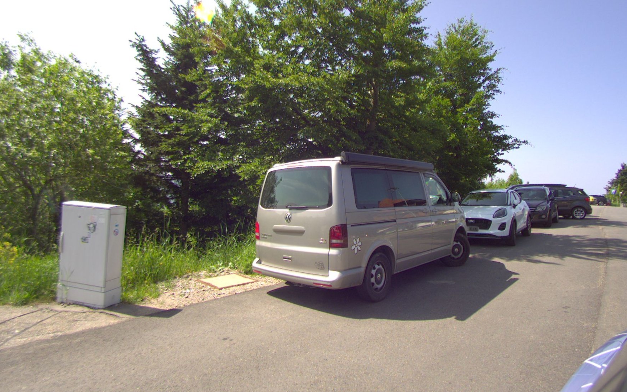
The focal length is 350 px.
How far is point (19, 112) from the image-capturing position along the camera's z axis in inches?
293

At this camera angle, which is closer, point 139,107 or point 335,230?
point 335,230

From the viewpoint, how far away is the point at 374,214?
15.9ft

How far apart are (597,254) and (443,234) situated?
426 centimetres

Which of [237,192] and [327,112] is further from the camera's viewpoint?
[237,192]

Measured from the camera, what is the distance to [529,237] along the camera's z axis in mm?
11018

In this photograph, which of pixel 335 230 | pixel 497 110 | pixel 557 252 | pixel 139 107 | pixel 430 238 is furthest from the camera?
pixel 497 110

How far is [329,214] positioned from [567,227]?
13274 mm

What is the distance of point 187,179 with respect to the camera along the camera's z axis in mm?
13903

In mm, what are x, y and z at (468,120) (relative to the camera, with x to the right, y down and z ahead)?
(7021, -3272, 15967)

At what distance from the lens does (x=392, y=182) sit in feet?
17.8

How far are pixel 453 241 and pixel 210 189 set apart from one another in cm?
910

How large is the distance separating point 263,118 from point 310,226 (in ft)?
23.8

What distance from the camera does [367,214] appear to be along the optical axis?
471 centimetres

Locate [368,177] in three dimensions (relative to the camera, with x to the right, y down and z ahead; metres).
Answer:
(0.78, -0.26, 5.01)

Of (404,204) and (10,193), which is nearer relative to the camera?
(404,204)

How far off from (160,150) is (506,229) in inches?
392

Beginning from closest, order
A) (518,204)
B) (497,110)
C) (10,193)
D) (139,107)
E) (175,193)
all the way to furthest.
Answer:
(10,193), (518,204), (139,107), (175,193), (497,110)

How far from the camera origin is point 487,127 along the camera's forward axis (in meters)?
16.9

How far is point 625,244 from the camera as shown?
9.20 m

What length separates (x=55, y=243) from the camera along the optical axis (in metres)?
4.90

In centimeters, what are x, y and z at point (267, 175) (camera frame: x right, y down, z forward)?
(-73, -31, 561)

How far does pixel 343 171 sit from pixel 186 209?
11.5 meters
